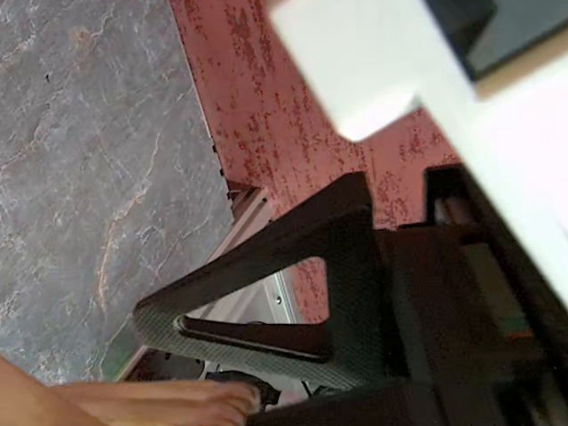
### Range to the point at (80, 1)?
49.3cm

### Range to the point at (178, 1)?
68.4cm

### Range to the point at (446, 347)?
14.3cm

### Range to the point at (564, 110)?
11.8cm

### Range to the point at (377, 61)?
10.6cm

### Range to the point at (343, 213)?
18.7cm

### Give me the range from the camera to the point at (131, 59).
55.4cm

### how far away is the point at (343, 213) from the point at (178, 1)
56.2cm

